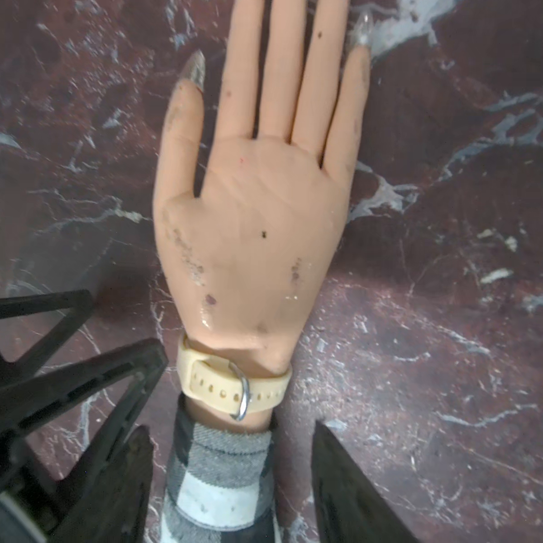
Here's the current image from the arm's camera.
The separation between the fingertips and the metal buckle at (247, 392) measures 4.1 cm.
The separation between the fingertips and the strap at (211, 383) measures 4.3 cm.
